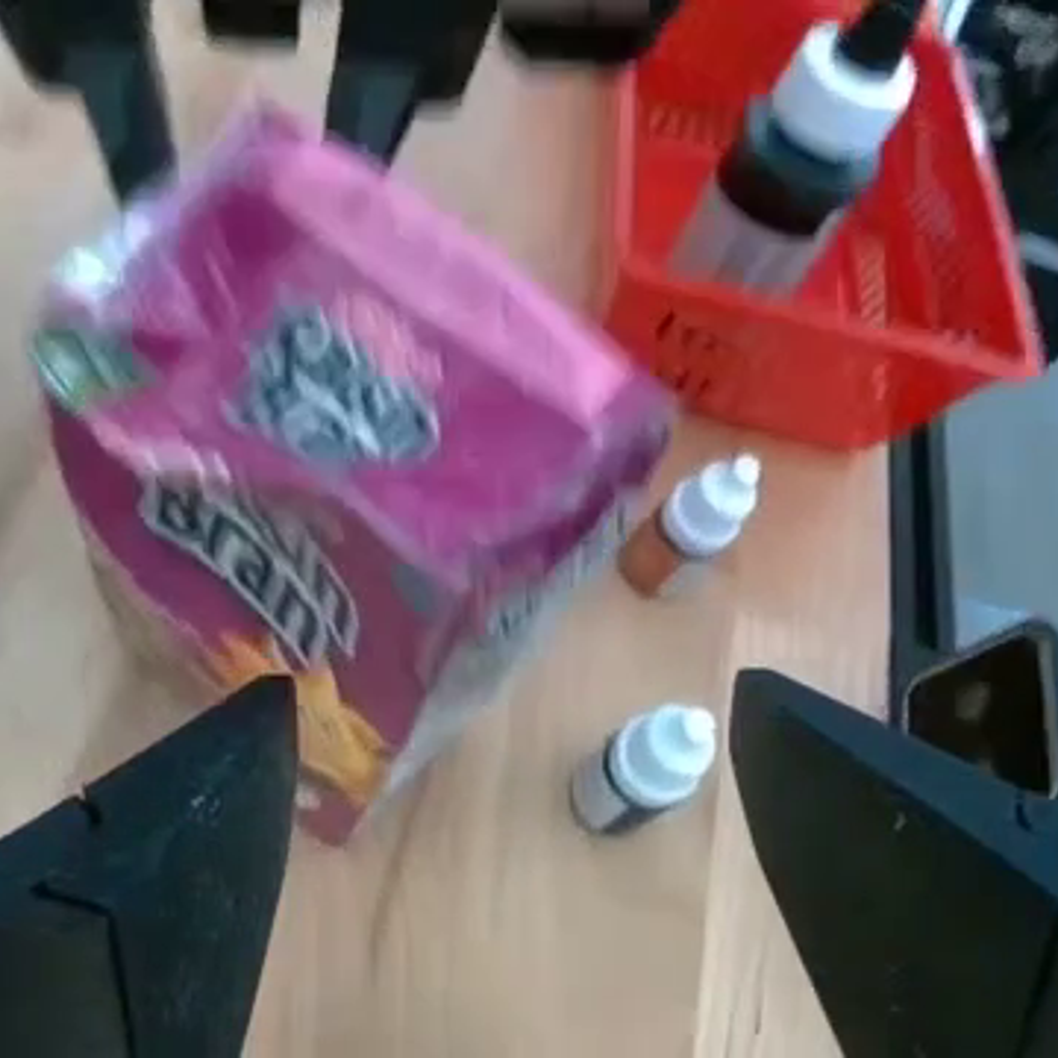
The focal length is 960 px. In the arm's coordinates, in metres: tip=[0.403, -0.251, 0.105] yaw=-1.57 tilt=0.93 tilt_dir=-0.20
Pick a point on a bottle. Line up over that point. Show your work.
Bottle: at (797, 171)
Spot straight below the gripper: (345, 892)
Offset right in the image ≈ 0.084 m
Offset up in the image ≈ 0.146 m
Image right, in the arm's axes = (cos(yaw), sin(yaw)) = (cos(-1.57), sin(-1.57)) = (0.001, -1.000)
Image up, in the arm's axes = (-sin(yaw), cos(yaw)) = (1.000, 0.001)
Move = offset right · image right + offset up · image up = 0.084 · (0.001, -1.000) + 0.146 · (1.000, 0.001) = (0.146, -0.084) m
New position = tip + move = (0.403, -0.251) + (0.146, -0.084) = (0.549, -0.335) m
Distance to move = √(0.146² + (-0.084)²) = 0.168 m
Lined up before the move (within 0.02 m)? 0.168 ≥ 0.02, so no
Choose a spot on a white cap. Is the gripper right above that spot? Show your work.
White cap: at (712, 501)
Spot straight below the gripper: (345, 892)
Offset right in the image ≈ 0.071 m
Offset up in the image ≈ 0.078 m
Image right, in the arm's axes = (cos(yaw), sin(yaw)) = (cos(-1.57), sin(-1.57)) = (0.001, -1.000)
Image up, in the arm's axes = (-sin(yaw), cos(yaw)) = (1.000, 0.001)
Move = offset right · image right + offset up · image up = 0.071 · (0.001, -1.000) + 0.078 · (1.000, 0.001) = (0.078, -0.071) m
New position = tip + move = (0.403, -0.251) + (0.078, -0.071) = (0.481, -0.322) m
Distance to move = √(0.078² + (-0.071)²) = 0.105 m
Lined up (within 0.02 m)? 0.105 ≥ 0.02, so no
